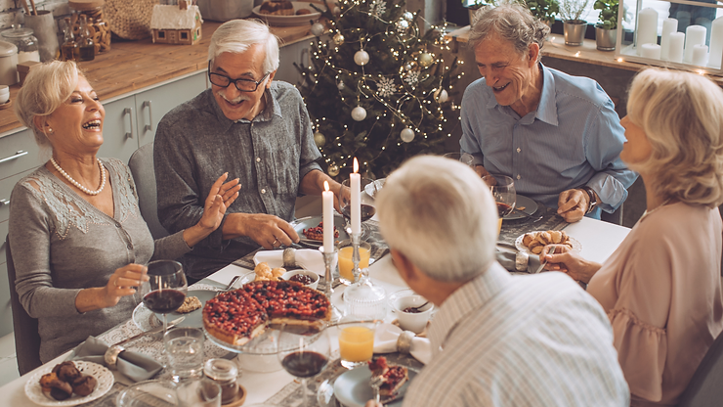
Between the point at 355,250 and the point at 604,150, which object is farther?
the point at 604,150

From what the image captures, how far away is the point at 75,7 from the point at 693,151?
335 cm

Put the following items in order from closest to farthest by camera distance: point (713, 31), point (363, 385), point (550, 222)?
point (363, 385) → point (550, 222) → point (713, 31)

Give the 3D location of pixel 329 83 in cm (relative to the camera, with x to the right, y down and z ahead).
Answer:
(-18, -68, 378)

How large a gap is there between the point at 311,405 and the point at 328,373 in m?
0.11

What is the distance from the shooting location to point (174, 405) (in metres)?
1.34

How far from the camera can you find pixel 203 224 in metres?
2.12

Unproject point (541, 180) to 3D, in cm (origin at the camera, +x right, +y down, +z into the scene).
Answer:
(71, -9, 262)

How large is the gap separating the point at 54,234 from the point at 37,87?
44cm

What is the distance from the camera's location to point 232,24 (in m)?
2.26

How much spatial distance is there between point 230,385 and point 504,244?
3.54 feet

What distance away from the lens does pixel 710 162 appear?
1.53 metres

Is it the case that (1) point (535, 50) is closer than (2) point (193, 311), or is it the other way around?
(2) point (193, 311)

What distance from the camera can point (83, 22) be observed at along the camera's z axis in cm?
369

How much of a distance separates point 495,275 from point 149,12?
374 cm

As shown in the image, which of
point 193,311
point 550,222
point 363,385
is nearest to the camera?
point 363,385

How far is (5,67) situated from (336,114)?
1.71m

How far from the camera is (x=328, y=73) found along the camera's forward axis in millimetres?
3762

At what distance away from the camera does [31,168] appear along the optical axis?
3.05 meters

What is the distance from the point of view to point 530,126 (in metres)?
2.57

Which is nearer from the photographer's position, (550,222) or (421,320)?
(421,320)

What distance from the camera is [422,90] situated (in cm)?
366

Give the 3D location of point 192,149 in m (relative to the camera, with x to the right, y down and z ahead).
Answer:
(-0.59, -0.19, 2.30)
